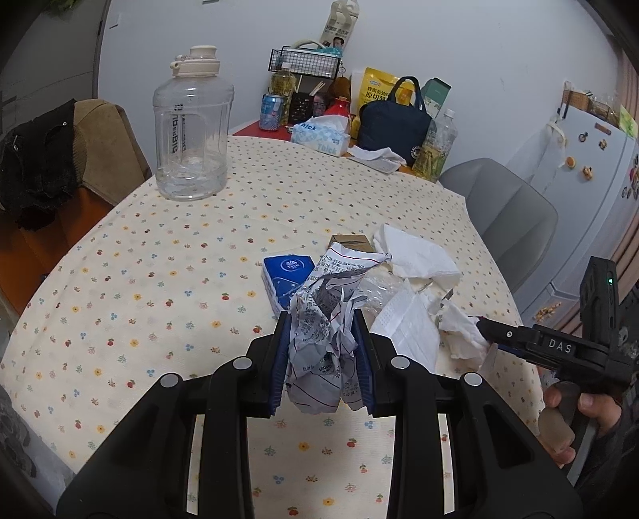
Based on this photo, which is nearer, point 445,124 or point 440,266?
point 440,266

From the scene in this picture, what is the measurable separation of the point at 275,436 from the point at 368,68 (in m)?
0.980

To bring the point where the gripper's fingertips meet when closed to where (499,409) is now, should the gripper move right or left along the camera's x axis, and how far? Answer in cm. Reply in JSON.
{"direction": "right", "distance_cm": 5.2}

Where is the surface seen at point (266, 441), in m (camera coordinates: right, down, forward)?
(-0.038, 0.133, 0.136)

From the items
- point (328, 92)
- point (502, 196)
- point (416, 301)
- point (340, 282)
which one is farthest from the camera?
point (328, 92)

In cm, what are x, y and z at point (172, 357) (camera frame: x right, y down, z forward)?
(-12.1, 8.3, 16.3)

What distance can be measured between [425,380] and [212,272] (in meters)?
0.229

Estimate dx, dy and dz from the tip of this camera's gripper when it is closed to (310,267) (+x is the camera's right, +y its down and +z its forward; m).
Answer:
(-0.009, -0.022, 0.124)

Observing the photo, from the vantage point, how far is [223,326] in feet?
0.654

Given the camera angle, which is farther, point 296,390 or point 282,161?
point 282,161

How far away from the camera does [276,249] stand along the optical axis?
0.947 feet

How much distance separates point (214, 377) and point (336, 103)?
2.511ft

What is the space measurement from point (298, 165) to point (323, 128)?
0.545 feet

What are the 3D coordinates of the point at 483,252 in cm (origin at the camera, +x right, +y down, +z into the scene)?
(33.8, -0.7, 42.5)

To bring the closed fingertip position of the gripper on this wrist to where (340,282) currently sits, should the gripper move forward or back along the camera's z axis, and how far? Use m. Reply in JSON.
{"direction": "back", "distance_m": 0.018}

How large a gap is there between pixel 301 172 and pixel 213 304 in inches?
13.24

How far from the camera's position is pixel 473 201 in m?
0.734

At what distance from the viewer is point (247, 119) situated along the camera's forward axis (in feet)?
3.171

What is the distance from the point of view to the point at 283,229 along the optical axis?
32.1 cm

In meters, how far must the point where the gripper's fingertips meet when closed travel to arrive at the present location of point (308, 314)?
0.030

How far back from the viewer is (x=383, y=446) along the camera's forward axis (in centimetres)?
14.6

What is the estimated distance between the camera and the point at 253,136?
592 millimetres

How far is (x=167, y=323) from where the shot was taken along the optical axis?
184 millimetres

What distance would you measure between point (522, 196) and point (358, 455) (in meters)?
0.870

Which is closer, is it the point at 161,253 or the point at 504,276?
the point at 161,253

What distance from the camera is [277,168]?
18.19 inches

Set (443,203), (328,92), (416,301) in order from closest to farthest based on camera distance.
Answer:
(416,301), (443,203), (328,92)
